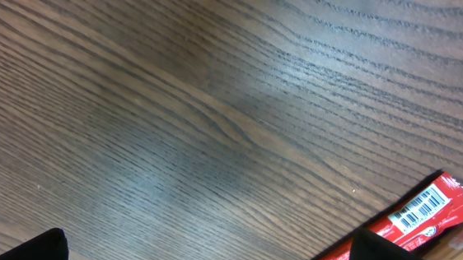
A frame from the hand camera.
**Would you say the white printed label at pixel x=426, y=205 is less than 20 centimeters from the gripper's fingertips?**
yes

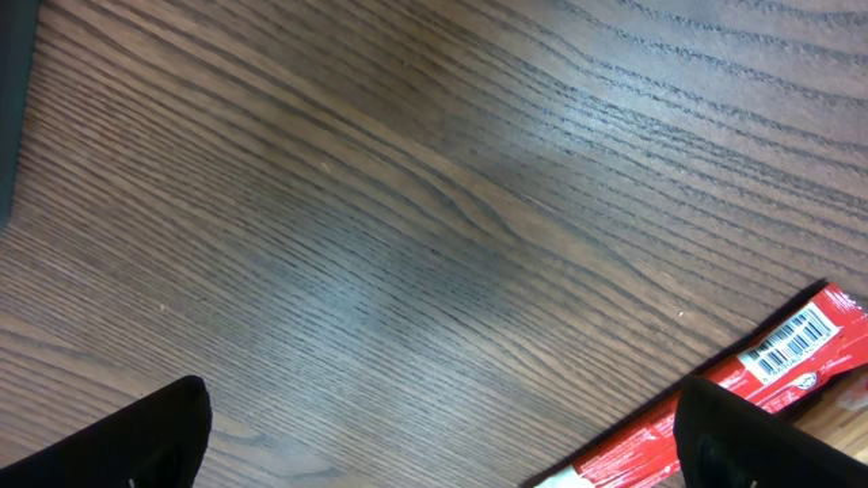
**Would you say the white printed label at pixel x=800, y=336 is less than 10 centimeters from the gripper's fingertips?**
no

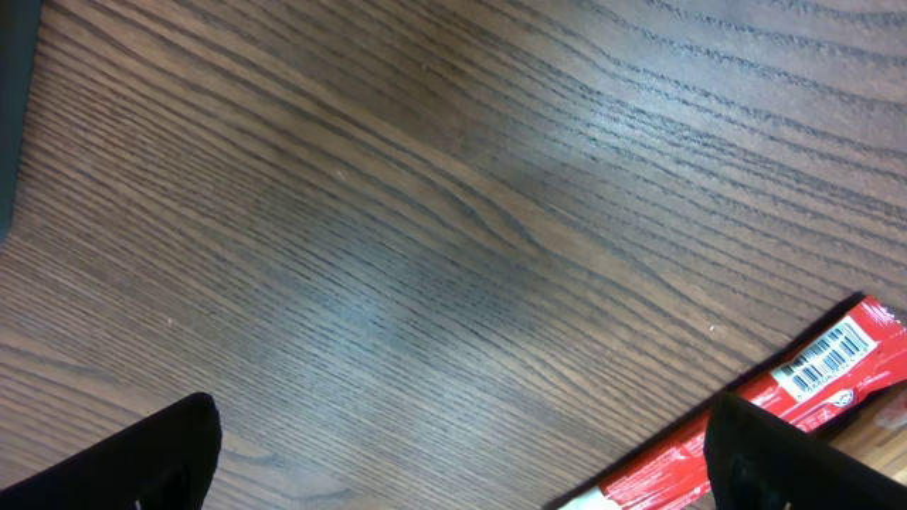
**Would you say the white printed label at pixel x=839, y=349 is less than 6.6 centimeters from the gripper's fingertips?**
no

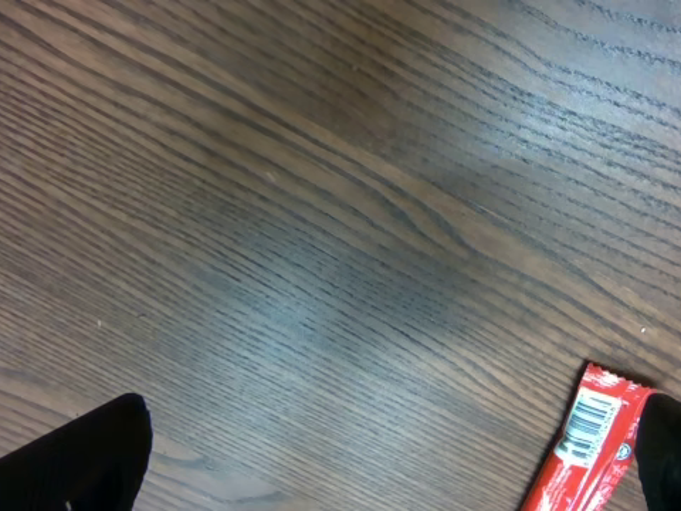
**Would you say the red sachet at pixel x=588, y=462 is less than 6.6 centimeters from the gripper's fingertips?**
no

